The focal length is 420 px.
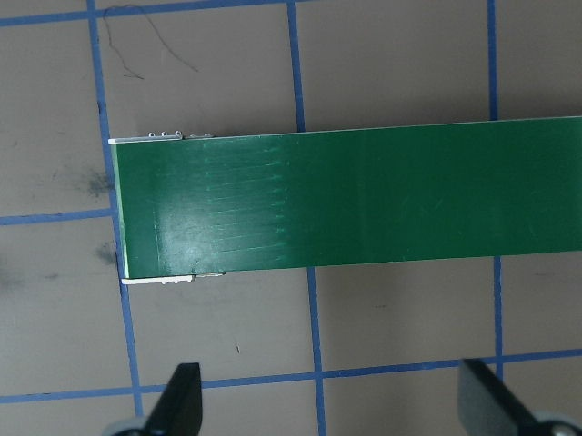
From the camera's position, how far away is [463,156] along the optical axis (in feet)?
1.503

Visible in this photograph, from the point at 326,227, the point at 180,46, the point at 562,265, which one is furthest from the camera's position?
the point at 562,265

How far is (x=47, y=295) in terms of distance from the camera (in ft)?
1.776

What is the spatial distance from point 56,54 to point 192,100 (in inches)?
6.84

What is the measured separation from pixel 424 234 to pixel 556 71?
0.279 m

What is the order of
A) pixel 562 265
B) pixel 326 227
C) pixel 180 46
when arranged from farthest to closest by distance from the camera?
1. pixel 562 265
2. pixel 180 46
3. pixel 326 227

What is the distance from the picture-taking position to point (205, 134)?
522mm

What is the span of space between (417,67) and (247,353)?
424 millimetres

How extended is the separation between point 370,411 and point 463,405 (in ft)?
1.538

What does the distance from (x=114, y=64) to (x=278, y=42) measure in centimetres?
20.3

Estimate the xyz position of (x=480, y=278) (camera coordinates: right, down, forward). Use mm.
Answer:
(240, 82, 546)

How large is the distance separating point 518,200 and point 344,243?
19.9 centimetres

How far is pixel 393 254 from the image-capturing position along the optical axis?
0.467m

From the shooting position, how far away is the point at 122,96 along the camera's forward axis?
518 millimetres

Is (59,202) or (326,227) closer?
(326,227)

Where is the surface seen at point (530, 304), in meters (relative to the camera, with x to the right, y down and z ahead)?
(0.308, 0.117, 0.551)

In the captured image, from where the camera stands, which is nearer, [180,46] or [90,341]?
[180,46]

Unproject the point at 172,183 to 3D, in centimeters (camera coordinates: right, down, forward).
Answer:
(-13.5, -3.5, 45.8)

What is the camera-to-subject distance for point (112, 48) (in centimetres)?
51.2

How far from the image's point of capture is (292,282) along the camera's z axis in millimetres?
544

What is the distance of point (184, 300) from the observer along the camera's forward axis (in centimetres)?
54.4

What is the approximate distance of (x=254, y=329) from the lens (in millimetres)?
549
